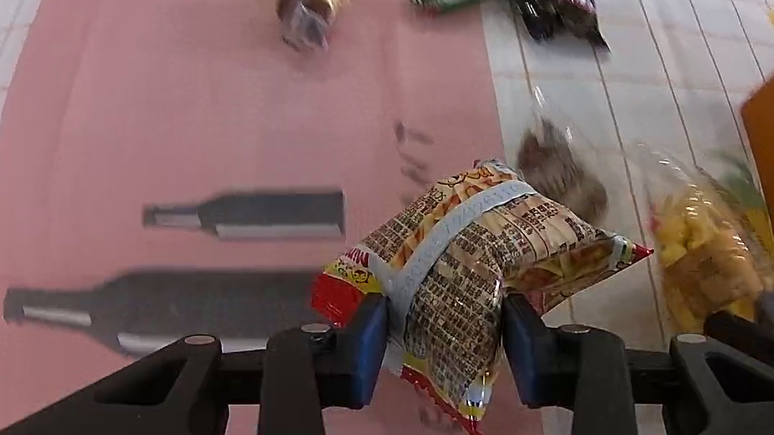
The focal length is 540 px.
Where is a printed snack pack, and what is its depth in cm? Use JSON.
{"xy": [468, 260], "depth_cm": 13.7}
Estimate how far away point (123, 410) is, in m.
0.063
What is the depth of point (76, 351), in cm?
18.9
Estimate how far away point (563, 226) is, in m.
0.143
